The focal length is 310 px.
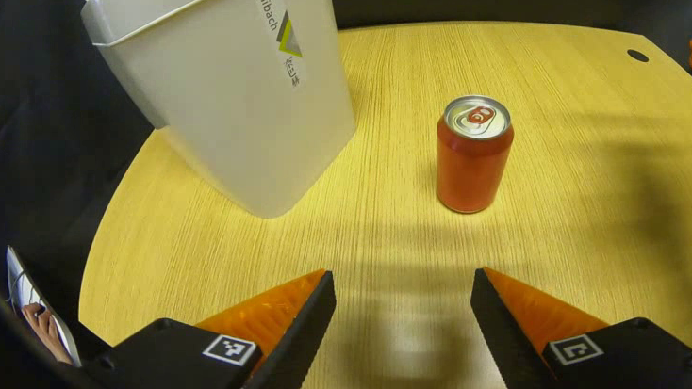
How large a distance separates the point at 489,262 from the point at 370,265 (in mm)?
105

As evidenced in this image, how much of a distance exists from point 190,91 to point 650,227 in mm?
437

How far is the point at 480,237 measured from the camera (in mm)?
253

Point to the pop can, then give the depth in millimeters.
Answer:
[474,153], 198 millimeters

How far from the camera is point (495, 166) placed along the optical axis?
208mm

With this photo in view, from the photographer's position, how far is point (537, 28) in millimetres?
424

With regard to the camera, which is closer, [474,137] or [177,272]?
[474,137]

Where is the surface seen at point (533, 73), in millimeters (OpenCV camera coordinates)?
(278, -204, 355)

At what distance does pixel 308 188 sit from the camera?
329mm

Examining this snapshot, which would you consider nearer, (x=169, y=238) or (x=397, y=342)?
(x=397, y=342)

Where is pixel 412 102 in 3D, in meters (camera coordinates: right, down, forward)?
(0.086, -0.139, 0.374)

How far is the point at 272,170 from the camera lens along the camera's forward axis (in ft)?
0.899

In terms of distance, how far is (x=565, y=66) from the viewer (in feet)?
1.139

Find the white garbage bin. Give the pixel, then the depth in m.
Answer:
[223, 82], 0.186 m

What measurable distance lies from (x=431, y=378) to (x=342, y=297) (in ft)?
0.363

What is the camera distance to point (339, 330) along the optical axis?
0.238 meters

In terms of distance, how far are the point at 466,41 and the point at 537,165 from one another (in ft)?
1.037

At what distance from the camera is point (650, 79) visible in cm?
28.2

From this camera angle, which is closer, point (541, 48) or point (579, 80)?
point (579, 80)
